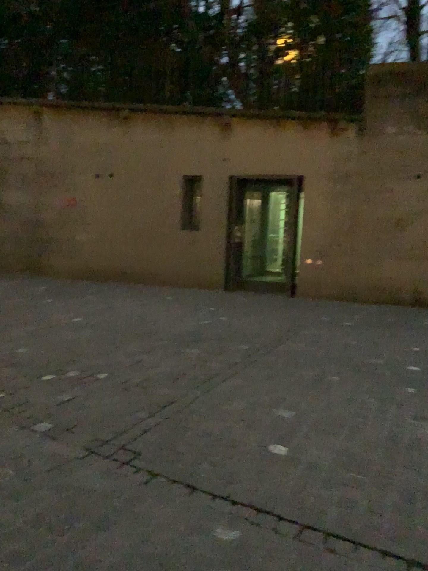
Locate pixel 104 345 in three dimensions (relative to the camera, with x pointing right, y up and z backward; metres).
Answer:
(-1.02, -0.62, -4.47)

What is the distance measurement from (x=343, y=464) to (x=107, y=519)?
1.23 meters

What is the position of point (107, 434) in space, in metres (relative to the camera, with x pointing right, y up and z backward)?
(-0.60, -0.88, -2.70)

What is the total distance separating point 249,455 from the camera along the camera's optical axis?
254 centimetres

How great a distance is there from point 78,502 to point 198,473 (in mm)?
595

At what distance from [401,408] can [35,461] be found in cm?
231

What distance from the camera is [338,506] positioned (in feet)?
6.95

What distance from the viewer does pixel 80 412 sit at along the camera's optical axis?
2.97m

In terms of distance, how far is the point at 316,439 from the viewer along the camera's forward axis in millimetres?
2729

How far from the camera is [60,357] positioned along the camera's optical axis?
13.4 feet

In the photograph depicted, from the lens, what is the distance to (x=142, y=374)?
3723mm

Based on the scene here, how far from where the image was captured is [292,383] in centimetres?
359

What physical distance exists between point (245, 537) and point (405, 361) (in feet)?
9.19

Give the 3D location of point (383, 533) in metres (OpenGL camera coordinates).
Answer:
(0.70, -1.05, -1.96)

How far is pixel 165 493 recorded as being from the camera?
85.0 inches

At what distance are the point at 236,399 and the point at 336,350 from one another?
1.53 metres

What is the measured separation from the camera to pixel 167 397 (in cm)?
330
